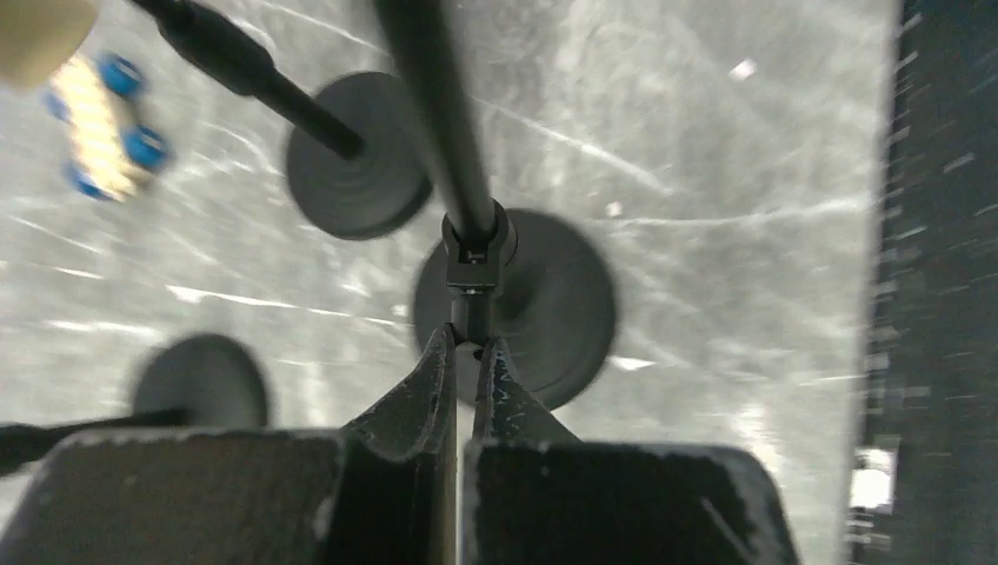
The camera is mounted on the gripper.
hey, quick one: which side does the toy car at [119, 150] need to scoot toward to be centred horizontally in the picture? Right
In relation to the toy car at [119, 150], is the pole at [417, 32] right or left in the image? Right
depth relative to the camera, the pole at [417, 32] vs the toy car at [119, 150]: farther or closer? Closer
